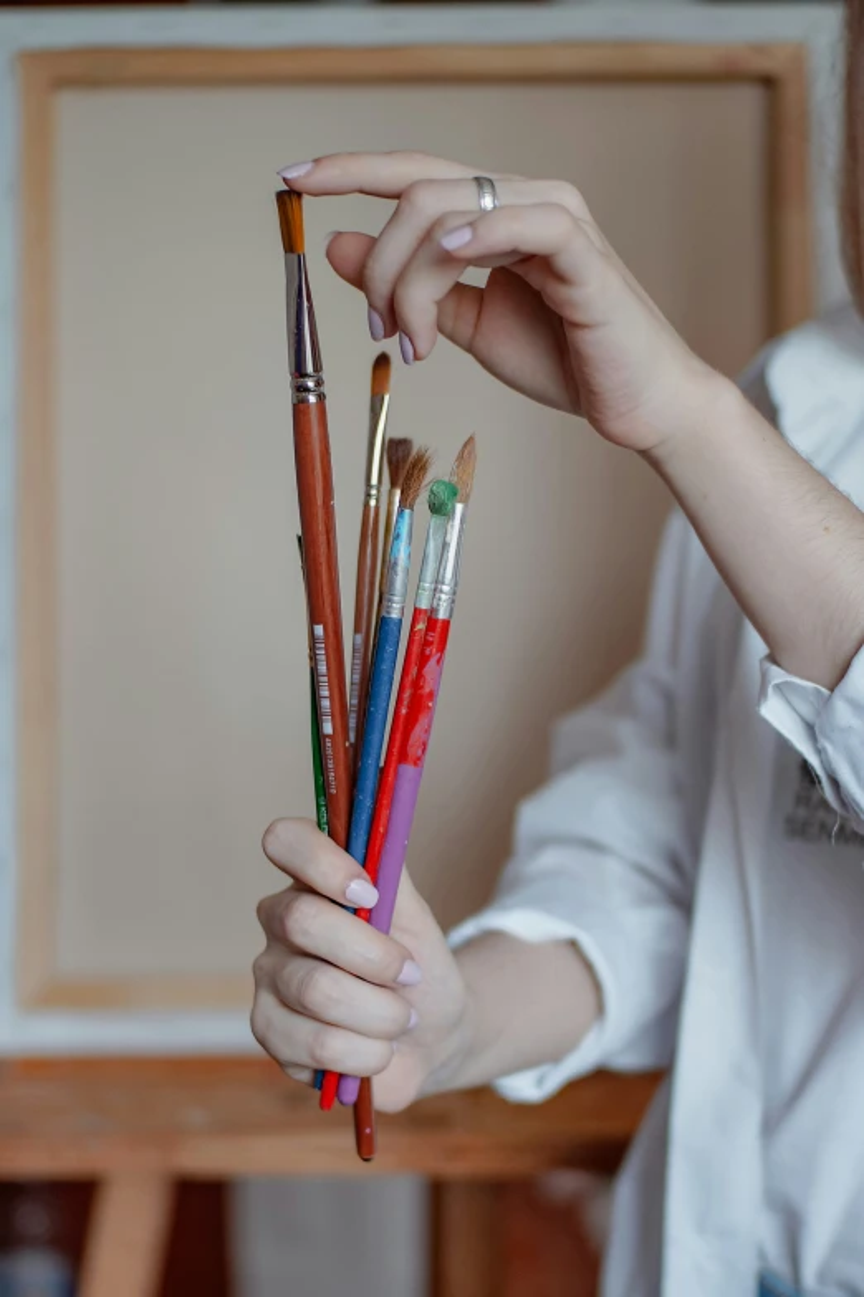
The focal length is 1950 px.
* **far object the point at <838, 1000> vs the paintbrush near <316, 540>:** The point at <838, 1000>
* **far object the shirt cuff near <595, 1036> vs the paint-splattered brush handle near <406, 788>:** The shirt cuff
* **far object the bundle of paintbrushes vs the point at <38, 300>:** The point at <38, 300>
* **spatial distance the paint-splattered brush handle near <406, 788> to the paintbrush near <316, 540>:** 3.1 inches
